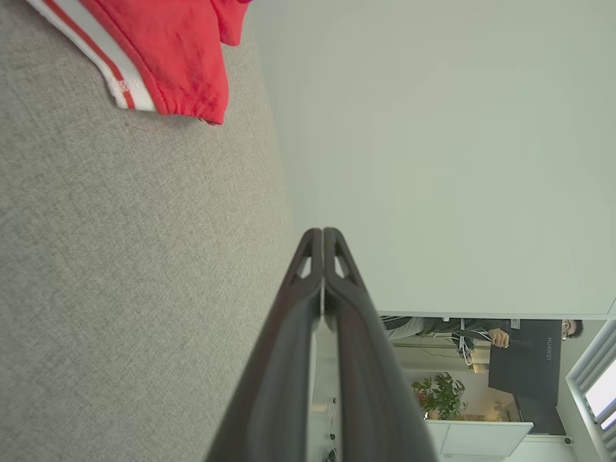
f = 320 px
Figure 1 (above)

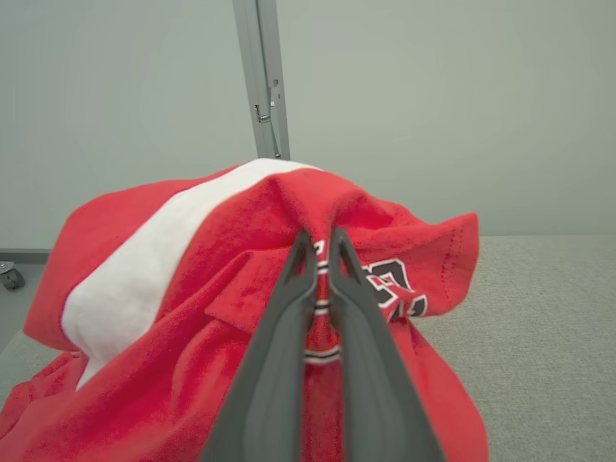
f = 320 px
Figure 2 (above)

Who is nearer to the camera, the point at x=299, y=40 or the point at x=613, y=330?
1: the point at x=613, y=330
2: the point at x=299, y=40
1

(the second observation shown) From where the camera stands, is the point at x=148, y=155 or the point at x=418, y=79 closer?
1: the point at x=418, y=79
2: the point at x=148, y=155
1

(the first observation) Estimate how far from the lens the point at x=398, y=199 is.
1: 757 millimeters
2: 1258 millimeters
1

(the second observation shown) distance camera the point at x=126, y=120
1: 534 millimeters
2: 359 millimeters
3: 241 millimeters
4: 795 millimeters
1

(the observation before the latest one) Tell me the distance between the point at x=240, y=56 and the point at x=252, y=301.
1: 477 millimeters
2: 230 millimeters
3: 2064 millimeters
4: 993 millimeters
2

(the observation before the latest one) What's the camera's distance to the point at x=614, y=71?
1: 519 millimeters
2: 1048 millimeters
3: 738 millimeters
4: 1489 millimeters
1

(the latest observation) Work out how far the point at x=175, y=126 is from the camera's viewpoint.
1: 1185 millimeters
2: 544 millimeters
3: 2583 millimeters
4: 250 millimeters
2

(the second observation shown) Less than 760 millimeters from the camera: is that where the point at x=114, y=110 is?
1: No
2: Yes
2

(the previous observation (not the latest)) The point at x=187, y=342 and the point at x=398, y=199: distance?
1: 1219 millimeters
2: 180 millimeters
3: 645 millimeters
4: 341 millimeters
3

